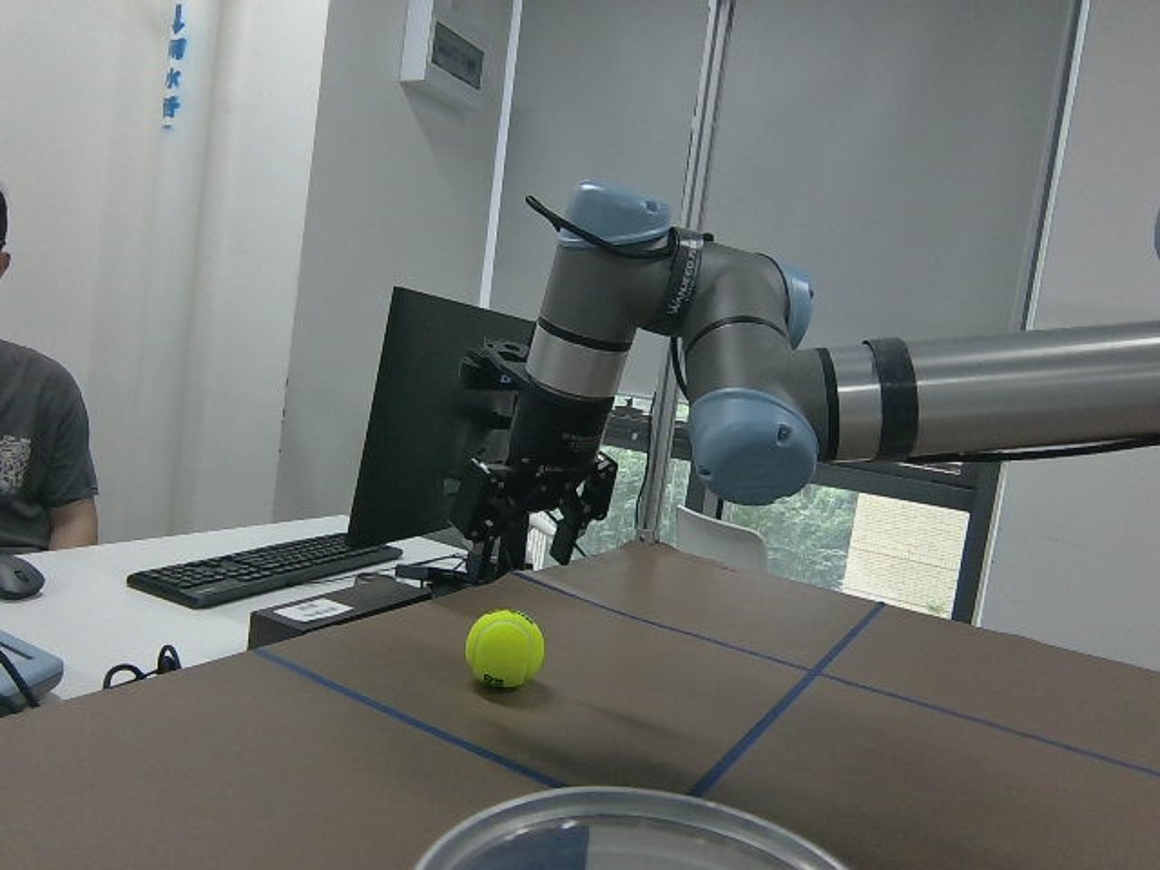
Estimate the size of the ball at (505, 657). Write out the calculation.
Actual size ≈ 6.5 cm
Endpoints: (505, 609), (505, 687)
Size in the image = 687 - 609 = 78 px
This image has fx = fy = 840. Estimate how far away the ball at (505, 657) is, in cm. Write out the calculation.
Distance from the camera = focal length * actual size / size in the image = 840 * 6.5 / 78 = 70.0 cm
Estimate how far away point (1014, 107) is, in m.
2.200
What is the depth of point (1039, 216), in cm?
217.8
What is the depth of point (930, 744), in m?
0.738
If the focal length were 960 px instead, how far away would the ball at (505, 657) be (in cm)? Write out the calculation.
Distance from the camera = focal length * actual size / size in the image = 960 * 6.5 / 78 = 80.0 cm
